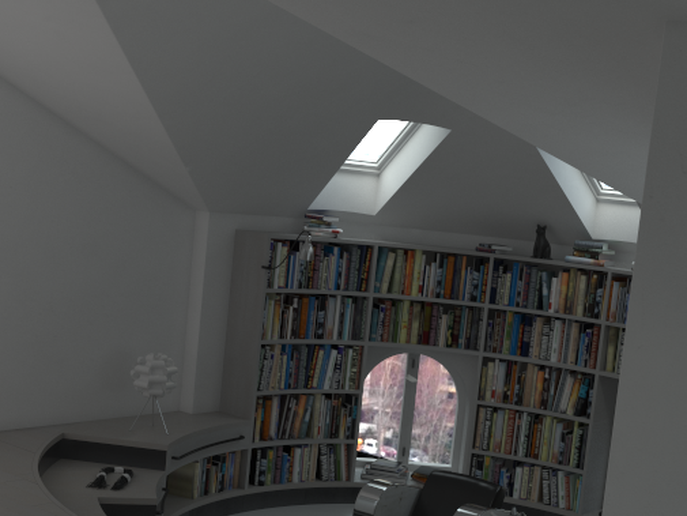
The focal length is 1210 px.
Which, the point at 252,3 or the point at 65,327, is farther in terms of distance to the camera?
the point at 65,327

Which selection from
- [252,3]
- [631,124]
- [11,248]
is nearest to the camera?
[631,124]

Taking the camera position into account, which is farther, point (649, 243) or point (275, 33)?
point (275, 33)

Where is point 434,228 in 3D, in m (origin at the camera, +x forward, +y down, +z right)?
(9.59, -0.24, 0.73)

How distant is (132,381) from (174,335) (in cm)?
71

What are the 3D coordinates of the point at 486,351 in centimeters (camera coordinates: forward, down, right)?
(938, 73, 112)

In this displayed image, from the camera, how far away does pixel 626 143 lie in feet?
16.7

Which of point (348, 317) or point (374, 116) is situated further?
point (348, 317)

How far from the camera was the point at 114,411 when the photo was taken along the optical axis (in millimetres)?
8418

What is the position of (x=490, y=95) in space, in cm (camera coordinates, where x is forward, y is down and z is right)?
(514, -69, 62)

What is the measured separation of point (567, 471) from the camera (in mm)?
9209

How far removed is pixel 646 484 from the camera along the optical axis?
4.07 m

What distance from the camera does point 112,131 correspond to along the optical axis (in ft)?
25.2

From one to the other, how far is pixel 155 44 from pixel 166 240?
2501 mm

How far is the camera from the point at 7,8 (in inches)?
249

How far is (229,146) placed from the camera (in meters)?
7.78

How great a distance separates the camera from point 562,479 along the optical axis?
913 cm

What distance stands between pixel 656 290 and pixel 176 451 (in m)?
4.62

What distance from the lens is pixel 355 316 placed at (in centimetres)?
929

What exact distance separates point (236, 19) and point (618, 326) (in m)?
3.97

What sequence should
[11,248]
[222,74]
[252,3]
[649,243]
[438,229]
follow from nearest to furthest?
[649,243]
[252,3]
[222,74]
[11,248]
[438,229]

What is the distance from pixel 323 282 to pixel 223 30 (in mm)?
3059

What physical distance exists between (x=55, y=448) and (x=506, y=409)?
3.54m
